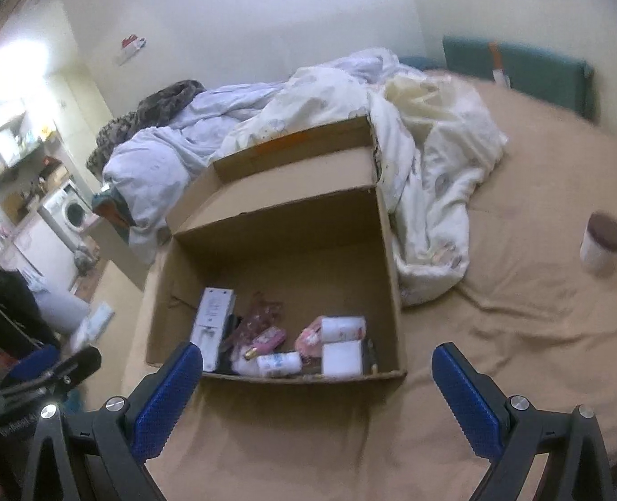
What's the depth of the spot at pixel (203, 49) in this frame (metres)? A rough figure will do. 1.25 metres
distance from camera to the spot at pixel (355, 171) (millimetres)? 309 millimetres
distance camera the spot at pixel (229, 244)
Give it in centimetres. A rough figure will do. 37 centimetres
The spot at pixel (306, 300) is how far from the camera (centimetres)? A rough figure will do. 34 centimetres
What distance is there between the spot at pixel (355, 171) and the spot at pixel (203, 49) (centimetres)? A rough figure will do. 163 centimetres
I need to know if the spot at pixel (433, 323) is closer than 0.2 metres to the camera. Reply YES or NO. NO
